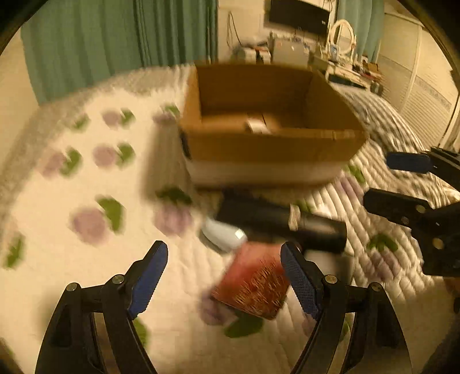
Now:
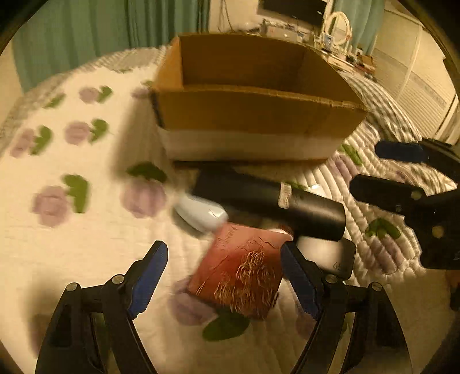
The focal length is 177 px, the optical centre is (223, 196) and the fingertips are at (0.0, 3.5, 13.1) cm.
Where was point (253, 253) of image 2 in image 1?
[267, 265]
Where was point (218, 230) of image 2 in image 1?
[238, 249]
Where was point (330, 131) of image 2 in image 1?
[334, 157]
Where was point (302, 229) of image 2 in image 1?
[308, 243]
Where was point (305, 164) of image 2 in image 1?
[313, 186]
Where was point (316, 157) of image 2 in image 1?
[323, 179]
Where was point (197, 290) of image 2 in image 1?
[220, 297]
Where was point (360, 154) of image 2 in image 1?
[364, 173]
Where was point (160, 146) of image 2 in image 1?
[185, 172]
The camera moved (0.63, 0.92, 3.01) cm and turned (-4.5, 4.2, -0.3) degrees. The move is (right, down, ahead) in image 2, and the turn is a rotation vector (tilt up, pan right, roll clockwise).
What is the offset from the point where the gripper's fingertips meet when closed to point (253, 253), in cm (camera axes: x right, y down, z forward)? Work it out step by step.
Same point in image 1: (267, 265)
Lens distortion: small
Corrected for the turn = (267, 265) rotated by (4.5, -4.2, 0.3) degrees = (252, 249)
Shift in y = 249 - 253 = -4 px, too small to triangulate
Depth by eye ~ 12.7 cm
Right of the camera ~ 2.3 cm
Down from the camera ~ 4.3 cm
From the fingertips = (right, down, depth) - fingertips = (2.3, 4.3, 12.7) - (0.0, 3.5, 13.1) = (2.3, 0.8, -0.4) cm
Between the fingers? maybe
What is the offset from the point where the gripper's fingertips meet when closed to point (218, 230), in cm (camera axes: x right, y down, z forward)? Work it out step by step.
Same point in image 1: (238, 249)
Lens distortion: small
Corrected for the turn = (238, 249) rotated by (4.5, -4.2, 0.3) degrees = (225, 234)
Shift in x = 225 - 218 = 7 px, too small to triangulate
Depth by eye ~ 15.0 cm
Right of the camera = (x - centre x) * depth / focal length = (218 - 223) * 15.0 / 177 = -0.4 cm
Down from the camera = (y - centre y) * depth / focal length = (230 - 196) * 15.0 / 177 = 2.9 cm
From the fingertips = (right, down, depth) - fingertips = (-0.4, 2.9, 15.0) - (0.0, 3.5, 13.1) = (-0.4, -0.6, 1.9) cm
Between the fingers? no
